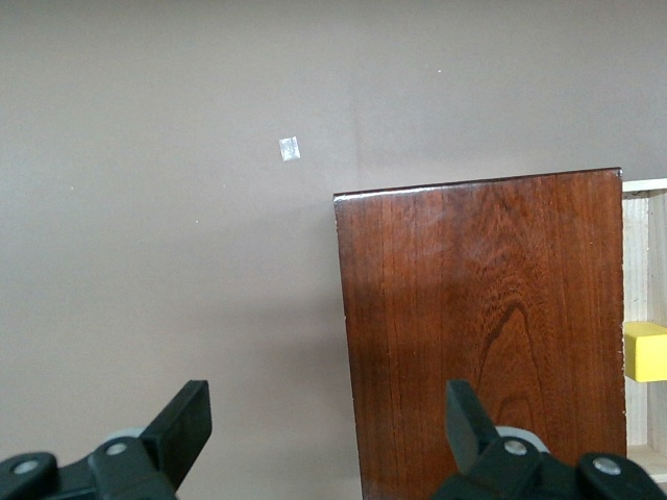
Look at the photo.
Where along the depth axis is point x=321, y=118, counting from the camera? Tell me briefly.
Point x=321, y=118 sits about 55.5 centimetres away.
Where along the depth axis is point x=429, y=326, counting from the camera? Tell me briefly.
Point x=429, y=326 sits about 37.0 centimetres away.
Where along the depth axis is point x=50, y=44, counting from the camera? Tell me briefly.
Point x=50, y=44 sits about 55.1 centimetres away.
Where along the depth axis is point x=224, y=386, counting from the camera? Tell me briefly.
Point x=224, y=386 sits about 60.0 centimetres away.
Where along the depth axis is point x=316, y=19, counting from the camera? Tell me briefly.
Point x=316, y=19 sits about 54.1 centimetres away.
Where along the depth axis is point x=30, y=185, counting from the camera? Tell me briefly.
Point x=30, y=185 sits about 57.3 centimetres away.
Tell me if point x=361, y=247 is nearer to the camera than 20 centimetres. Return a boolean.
false
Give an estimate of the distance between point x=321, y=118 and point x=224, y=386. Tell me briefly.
The distance is about 41.5 centimetres.
